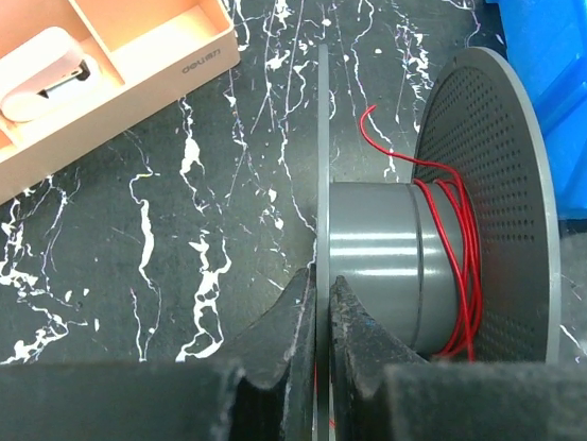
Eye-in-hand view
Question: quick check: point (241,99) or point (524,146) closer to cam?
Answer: point (524,146)

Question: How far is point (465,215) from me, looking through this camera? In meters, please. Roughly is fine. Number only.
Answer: 0.18

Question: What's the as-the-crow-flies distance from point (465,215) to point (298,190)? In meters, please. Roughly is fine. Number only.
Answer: 0.17

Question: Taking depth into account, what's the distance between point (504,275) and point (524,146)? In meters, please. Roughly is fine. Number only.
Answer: 0.04

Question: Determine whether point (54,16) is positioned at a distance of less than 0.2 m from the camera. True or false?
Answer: false

